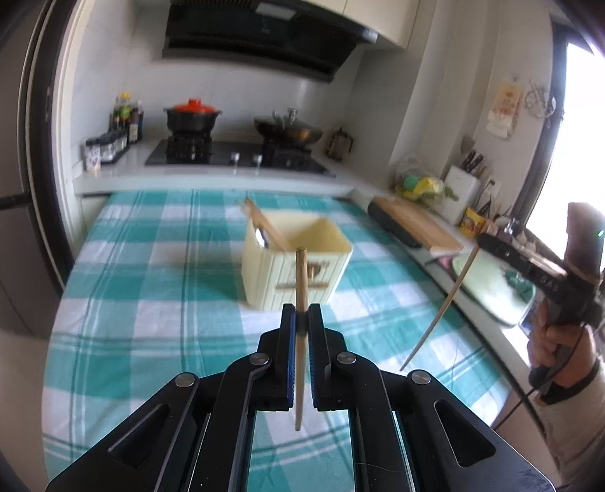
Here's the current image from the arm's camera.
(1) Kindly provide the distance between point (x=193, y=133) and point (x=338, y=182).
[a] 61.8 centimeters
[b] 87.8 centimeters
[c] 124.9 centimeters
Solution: a
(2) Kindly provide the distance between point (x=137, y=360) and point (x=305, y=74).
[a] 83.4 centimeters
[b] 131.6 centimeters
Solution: b
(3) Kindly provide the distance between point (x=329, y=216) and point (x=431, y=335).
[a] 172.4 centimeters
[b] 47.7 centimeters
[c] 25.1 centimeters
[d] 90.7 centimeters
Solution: b
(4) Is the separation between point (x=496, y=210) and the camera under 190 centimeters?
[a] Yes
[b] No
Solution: a
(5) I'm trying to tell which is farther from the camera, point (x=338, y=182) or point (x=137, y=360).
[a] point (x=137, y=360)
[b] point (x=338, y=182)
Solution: b
